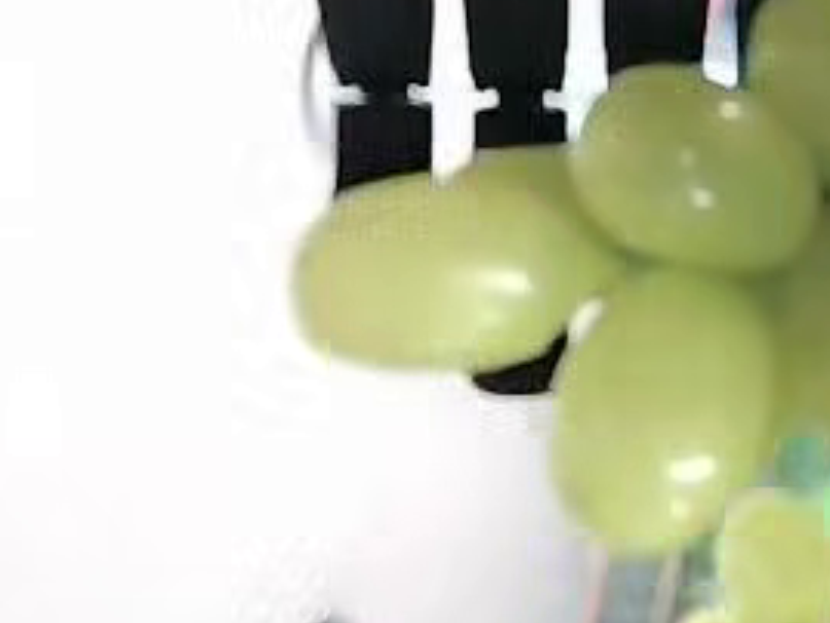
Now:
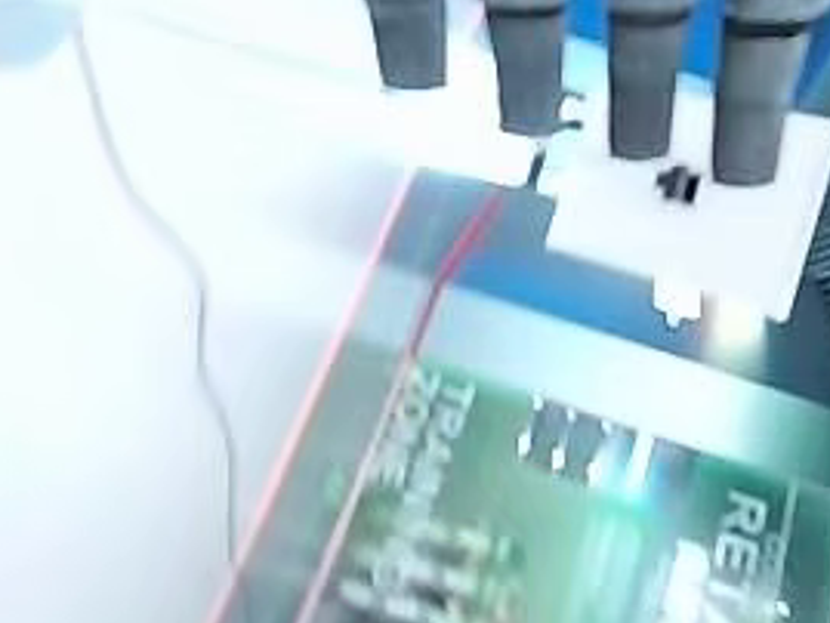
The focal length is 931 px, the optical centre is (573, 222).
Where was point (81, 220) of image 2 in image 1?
hidden
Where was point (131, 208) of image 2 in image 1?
hidden
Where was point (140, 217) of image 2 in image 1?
hidden
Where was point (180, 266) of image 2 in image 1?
hidden
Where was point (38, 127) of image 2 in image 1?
hidden
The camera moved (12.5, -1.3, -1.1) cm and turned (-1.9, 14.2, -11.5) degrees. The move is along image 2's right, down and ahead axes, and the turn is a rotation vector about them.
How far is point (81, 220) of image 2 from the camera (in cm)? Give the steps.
In image 1: hidden, so can't triangulate
Depth ≈ 148.0 cm
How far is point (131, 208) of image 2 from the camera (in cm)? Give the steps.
In image 1: hidden, so can't triangulate
Depth ≈ 159.5 cm
